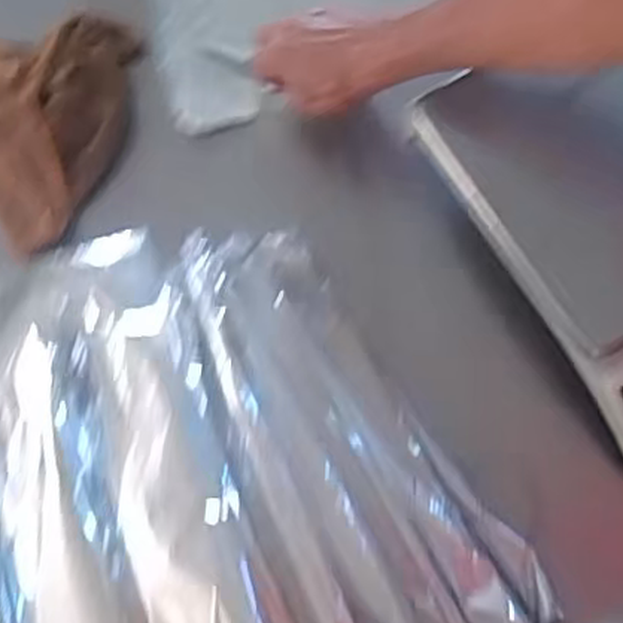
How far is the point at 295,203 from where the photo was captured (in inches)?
30.84

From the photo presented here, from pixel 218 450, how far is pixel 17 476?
125 mm

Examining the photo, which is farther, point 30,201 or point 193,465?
point 30,201

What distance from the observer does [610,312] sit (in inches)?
21.62

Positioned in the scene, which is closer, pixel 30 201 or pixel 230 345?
pixel 230 345

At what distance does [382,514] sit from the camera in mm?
546

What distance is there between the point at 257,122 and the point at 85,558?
0.391m

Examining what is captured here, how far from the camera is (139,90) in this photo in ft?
2.552

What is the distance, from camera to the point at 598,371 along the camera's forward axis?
0.551 meters

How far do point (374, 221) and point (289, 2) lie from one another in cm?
30.9

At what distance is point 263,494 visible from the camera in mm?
522

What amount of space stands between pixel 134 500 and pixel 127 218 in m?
0.314

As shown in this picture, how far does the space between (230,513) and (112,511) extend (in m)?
0.072

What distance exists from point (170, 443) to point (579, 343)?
26.9 cm

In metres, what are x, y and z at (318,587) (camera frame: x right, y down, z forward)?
(0.005, 0.156, 0.508)

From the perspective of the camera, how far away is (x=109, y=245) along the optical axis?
59.4 centimetres

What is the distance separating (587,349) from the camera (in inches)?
21.75

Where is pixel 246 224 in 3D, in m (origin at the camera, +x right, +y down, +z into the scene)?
(-0.059, -0.082, 0.783)

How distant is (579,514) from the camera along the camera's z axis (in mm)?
618

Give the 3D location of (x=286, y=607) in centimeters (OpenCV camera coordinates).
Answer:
(-1.3, 16.5, 50.2)
